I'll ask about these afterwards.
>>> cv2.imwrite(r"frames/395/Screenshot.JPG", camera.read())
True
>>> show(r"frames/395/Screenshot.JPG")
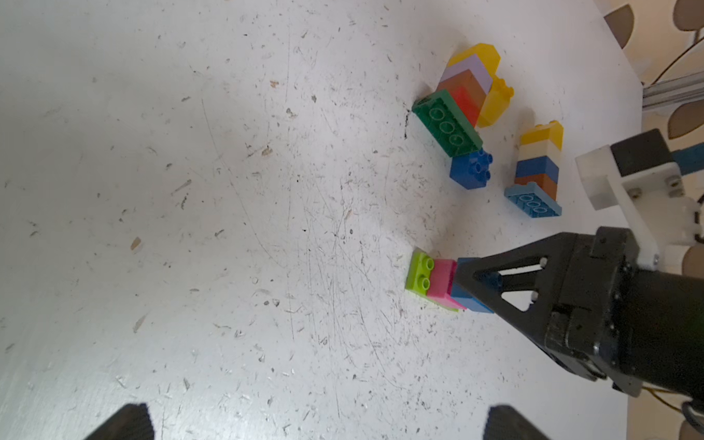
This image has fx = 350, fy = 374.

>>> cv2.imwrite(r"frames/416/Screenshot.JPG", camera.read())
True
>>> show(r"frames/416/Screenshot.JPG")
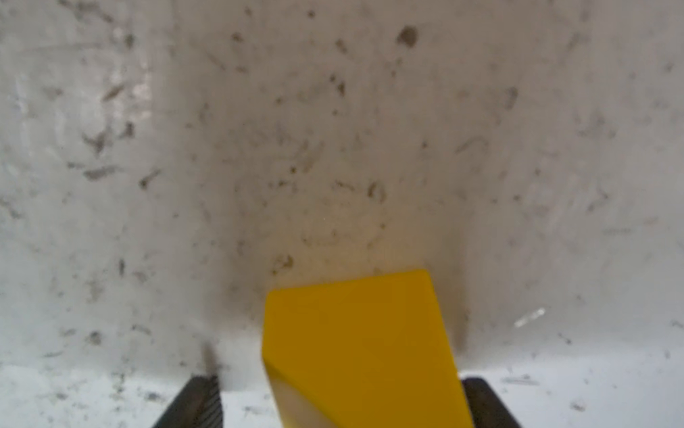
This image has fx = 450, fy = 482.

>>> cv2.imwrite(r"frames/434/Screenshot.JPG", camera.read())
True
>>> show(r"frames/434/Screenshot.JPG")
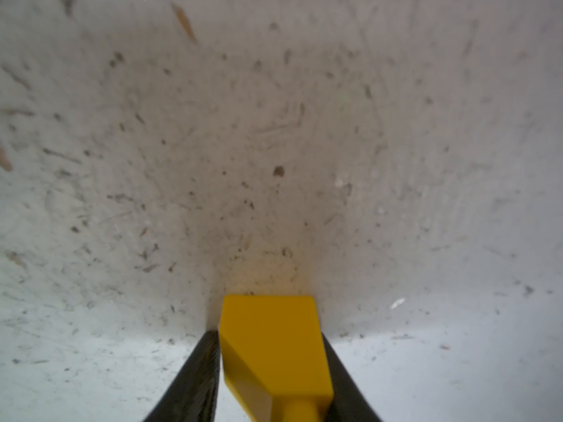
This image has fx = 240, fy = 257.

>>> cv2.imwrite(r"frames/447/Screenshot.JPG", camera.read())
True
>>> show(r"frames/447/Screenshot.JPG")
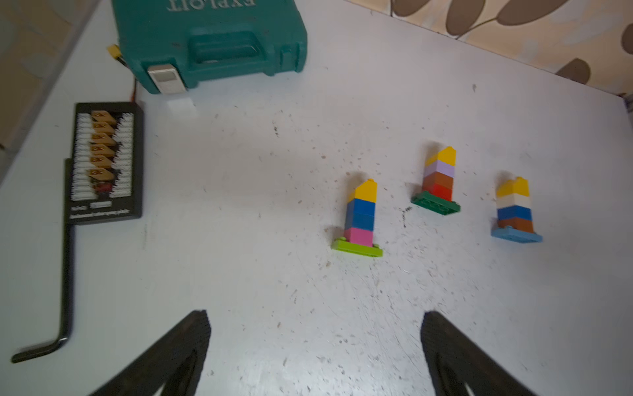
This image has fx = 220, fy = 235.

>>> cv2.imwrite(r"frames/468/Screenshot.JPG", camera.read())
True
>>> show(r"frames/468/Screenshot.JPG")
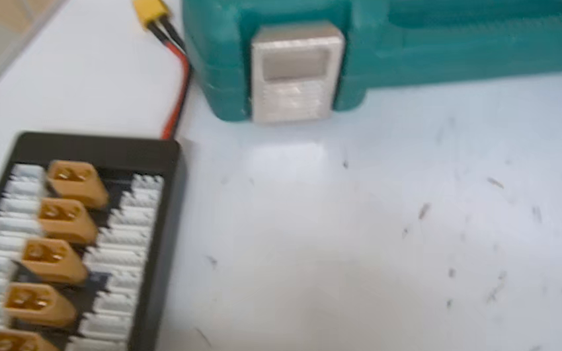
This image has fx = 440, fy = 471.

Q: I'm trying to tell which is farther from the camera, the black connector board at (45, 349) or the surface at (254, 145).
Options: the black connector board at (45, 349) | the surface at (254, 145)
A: the surface at (254, 145)
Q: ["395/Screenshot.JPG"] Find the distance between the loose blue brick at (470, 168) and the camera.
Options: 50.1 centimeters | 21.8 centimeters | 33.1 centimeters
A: 33.1 centimeters
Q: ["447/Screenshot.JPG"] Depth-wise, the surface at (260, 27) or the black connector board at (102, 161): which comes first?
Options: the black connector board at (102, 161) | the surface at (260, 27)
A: the black connector board at (102, 161)
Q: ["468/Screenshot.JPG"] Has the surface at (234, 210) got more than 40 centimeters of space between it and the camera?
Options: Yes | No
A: No
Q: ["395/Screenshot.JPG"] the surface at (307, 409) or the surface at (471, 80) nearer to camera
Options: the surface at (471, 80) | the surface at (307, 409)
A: the surface at (307, 409)
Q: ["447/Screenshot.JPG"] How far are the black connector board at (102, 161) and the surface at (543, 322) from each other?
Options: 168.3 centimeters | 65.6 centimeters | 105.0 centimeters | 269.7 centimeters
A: 65.6 centimeters
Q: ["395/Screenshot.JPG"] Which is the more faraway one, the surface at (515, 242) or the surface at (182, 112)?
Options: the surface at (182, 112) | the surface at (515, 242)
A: the surface at (515, 242)
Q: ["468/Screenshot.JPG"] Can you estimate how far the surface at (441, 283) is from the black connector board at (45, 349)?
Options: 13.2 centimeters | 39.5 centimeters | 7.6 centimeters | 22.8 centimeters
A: 13.2 centimeters
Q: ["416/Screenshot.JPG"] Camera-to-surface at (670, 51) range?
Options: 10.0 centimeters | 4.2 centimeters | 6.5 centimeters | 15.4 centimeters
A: 6.5 centimeters
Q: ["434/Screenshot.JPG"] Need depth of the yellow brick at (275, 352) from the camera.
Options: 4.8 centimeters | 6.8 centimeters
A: 6.8 centimeters
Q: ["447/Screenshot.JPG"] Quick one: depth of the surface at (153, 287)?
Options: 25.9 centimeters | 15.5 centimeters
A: 25.9 centimeters
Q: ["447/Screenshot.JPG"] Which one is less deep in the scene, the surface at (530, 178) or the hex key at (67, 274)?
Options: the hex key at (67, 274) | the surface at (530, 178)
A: the hex key at (67, 274)
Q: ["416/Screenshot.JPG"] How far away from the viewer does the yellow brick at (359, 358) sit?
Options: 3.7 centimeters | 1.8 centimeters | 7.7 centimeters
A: 7.7 centimeters
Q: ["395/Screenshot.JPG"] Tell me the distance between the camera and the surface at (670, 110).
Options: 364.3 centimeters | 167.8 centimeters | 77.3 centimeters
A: 77.3 centimeters
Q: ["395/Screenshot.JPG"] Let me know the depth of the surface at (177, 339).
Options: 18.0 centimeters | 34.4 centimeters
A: 18.0 centimeters
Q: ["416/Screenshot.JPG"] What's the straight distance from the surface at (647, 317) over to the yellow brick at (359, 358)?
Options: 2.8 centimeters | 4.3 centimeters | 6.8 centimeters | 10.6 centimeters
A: 6.8 centimeters
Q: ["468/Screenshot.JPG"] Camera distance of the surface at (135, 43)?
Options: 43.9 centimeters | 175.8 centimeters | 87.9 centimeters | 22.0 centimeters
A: 22.0 centimeters
